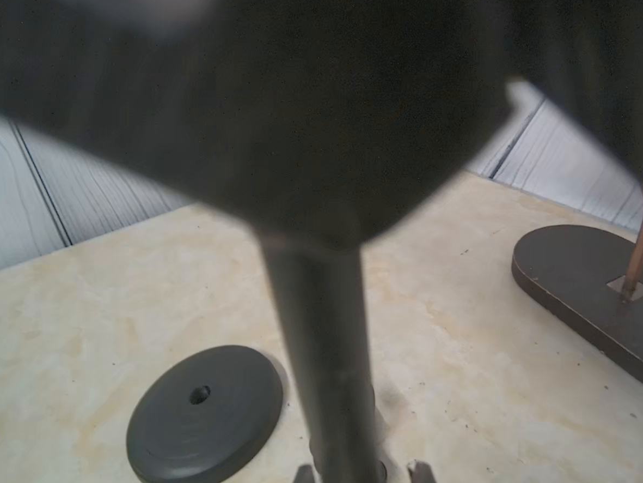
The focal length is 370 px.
Input: How far from the camera would you say pixel x=502, y=372 is? [m]
Output: About 0.26 metres.
Input: Can you tell how far pixel x=173, y=415 is from the camera? [m]
Output: About 0.28 metres.
Input: Along the viewing direction, how far away is pixel x=5, y=458? [m]
Output: About 0.30 metres.
Input: Which one's nearer, pixel x=216, y=290 or pixel x=631, y=427?
Output: Pixel x=631, y=427.
